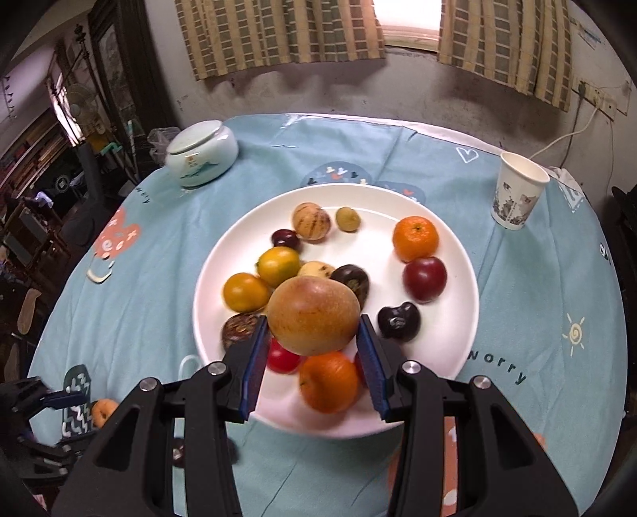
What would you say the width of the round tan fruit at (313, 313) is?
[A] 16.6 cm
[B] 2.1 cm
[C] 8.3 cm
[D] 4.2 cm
D
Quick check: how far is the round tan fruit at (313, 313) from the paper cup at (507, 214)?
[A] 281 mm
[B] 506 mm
A
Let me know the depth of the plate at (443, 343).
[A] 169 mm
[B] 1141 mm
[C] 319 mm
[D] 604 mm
A
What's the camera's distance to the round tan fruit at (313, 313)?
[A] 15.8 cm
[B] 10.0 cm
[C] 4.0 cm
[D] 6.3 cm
B
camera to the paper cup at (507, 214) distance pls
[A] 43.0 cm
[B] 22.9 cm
B
